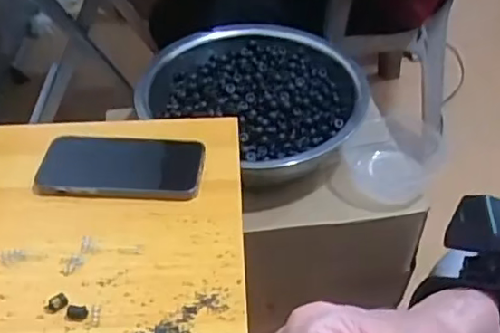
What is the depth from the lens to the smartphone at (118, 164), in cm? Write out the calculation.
Edge pixels: (39, 165), (201, 171)
True size parallel to the image plane ≈ 15.2 cm
Size in the image = √((201 - 39)² + (171 - 165)²) = 162 px
Focal length ≈ 590 px
Distance from the camera = focal length × true size / size in the image = 590 × 15.2 / 162 = 55.4 cm
